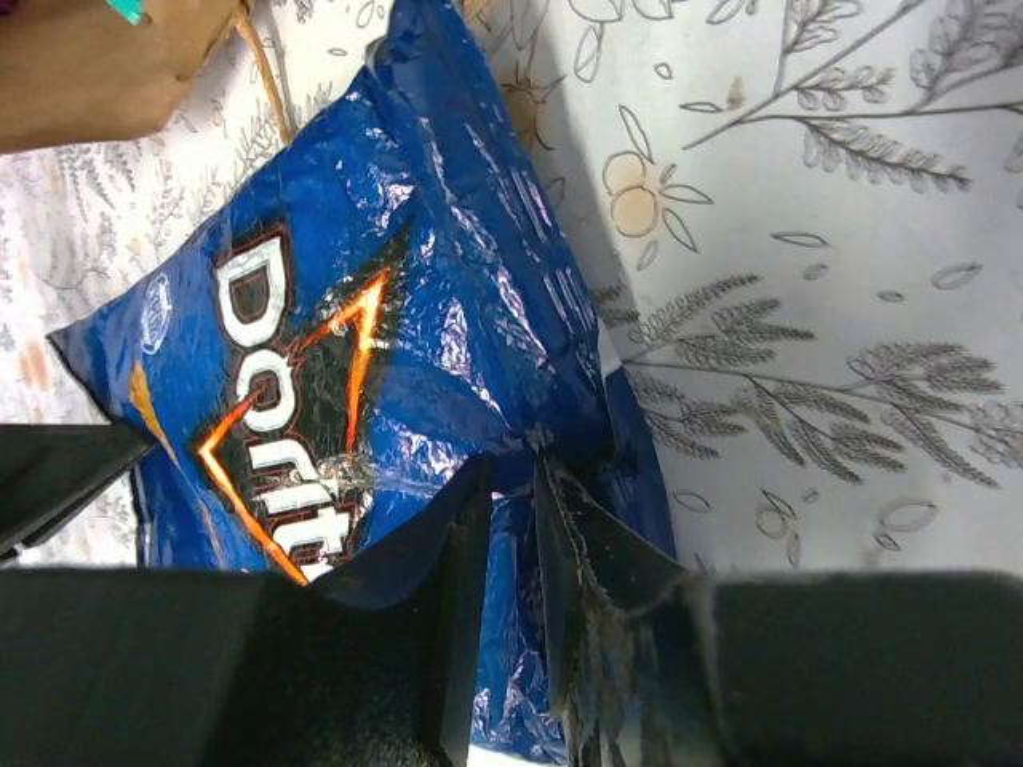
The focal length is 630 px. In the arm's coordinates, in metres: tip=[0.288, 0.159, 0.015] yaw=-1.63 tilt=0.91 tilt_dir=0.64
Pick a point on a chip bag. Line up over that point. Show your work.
Chip bag: at (378, 320)
Going straight down, the gripper lands at: (541, 457)
Error right in the picture ≈ -0.033 m
Error up in the picture ≈ 0.034 m
Picture right, in the arm's axes = (cos(yaw), sin(yaw)) = (cos(-1.63), sin(-1.63)) = (-0.059, -0.998)
Picture up, in the arm's axes = (-sin(yaw), cos(yaw)) = (0.998, -0.059)
Move = error right × picture right + error up × picture up = -0.033 × (-0.059, -0.998) + 0.034 × (0.998, -0.059) = (0.036, 0.031) m
New position = tip + move = (0.288, 0.159) + (0.036, 0.031) = (0.324, 0.190) m
Length of the move = √(0.036² + 0.031²) = 0.048 m
Lined up to begin with (within 0.02 m)? 0.048 ≥ 0.02, so no
